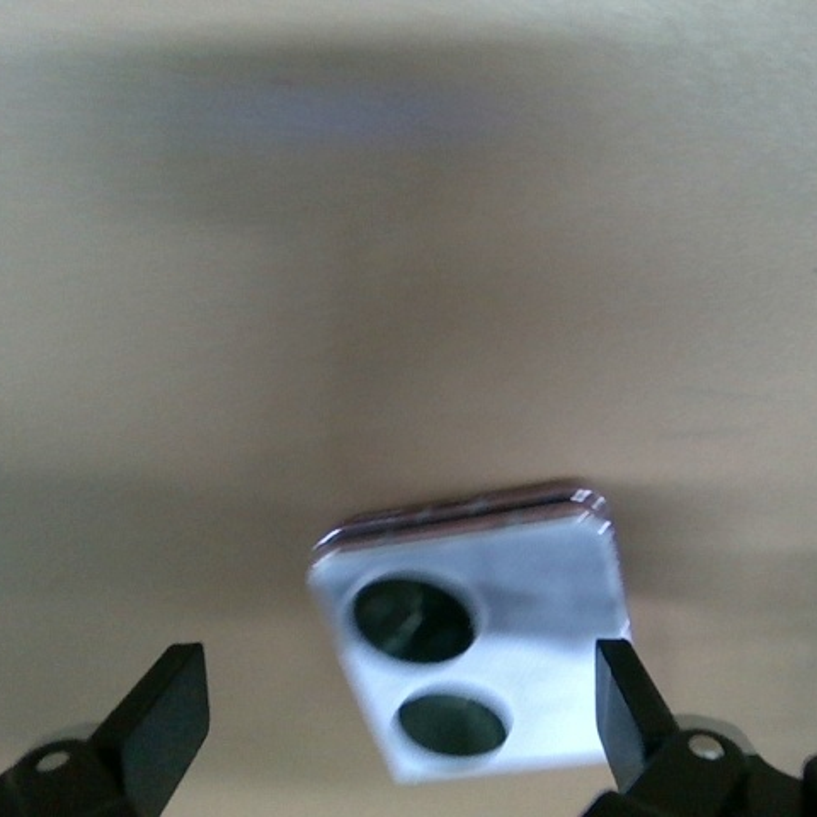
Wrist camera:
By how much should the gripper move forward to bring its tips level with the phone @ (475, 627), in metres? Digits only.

0.015

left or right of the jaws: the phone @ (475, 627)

right

